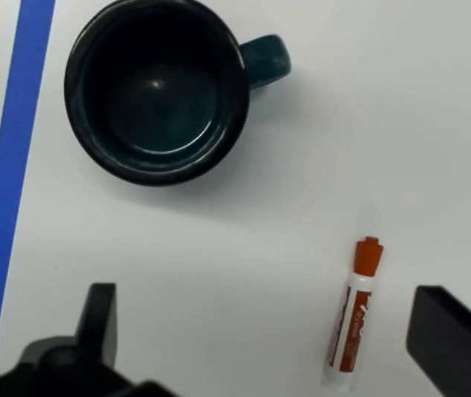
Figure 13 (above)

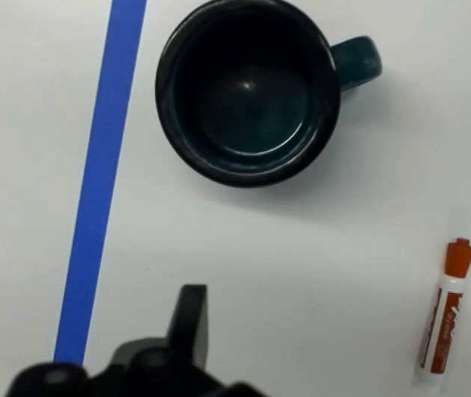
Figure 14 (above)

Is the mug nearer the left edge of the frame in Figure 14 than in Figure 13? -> no
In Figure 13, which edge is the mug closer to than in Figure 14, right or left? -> left
